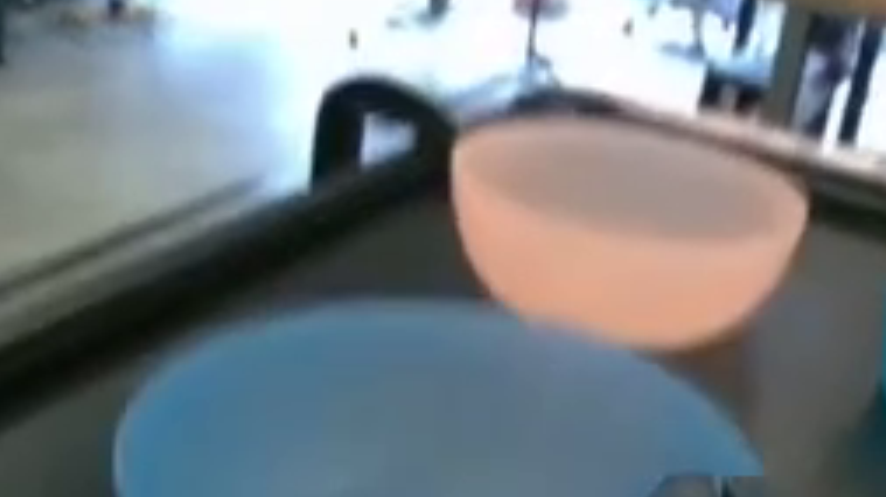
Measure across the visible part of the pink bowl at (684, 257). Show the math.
True span ≈ 14.9 cm
Edge pixels: (453, 184), (779, 277)
Span in pixels = √((779 − 453)² + (277 − 184)²) = 339 px
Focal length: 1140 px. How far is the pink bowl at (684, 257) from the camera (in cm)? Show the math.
Depth = focal length × true span ÷ span in pixels = 1140 × 14.9 ÷ 339 = 50.1 cm
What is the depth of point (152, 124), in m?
2.885
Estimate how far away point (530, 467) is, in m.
0.379
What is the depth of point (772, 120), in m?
1.971
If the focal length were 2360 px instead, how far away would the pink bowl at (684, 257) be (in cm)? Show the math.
Depth = focal length × true span ÷ span in pixels = 2360 × 14.9 ÷ 339 = 103.7 cm
